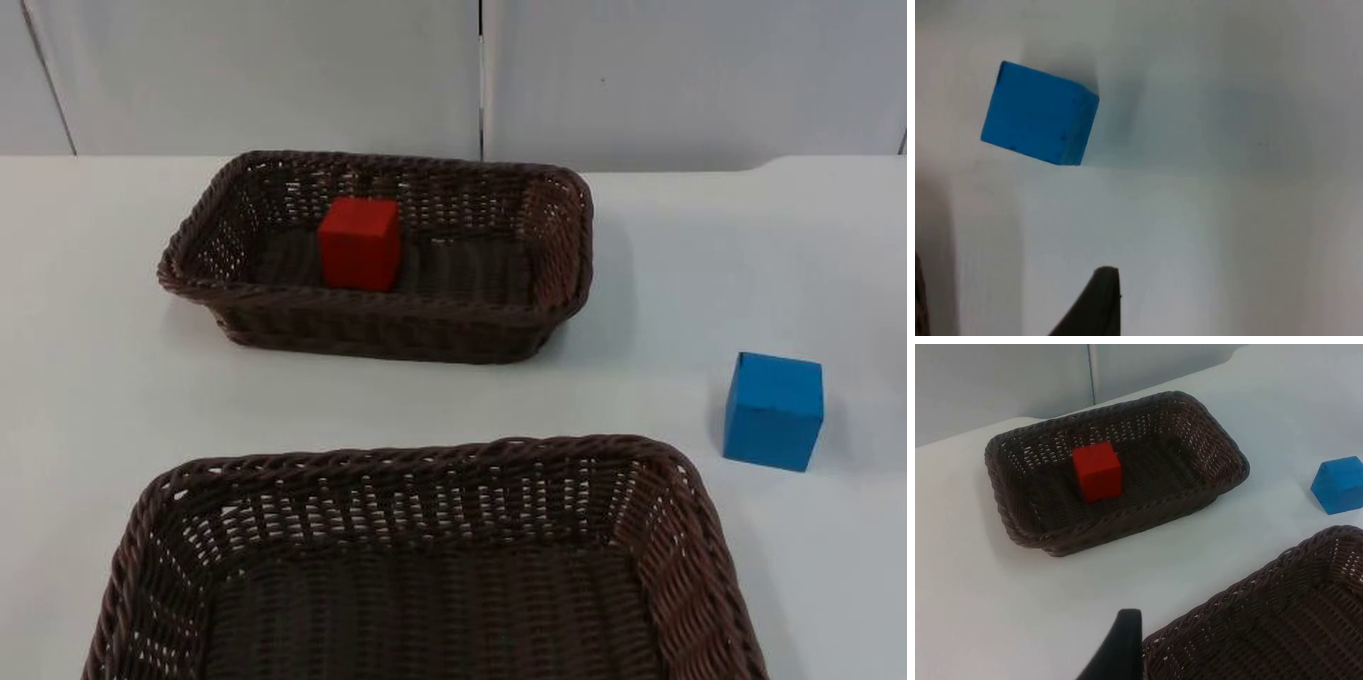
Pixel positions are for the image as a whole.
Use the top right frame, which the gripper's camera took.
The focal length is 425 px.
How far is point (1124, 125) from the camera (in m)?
0.282
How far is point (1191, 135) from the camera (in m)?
0.277
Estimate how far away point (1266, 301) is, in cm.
27.3
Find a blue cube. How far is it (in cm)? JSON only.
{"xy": [1040, 114], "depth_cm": 24.0}
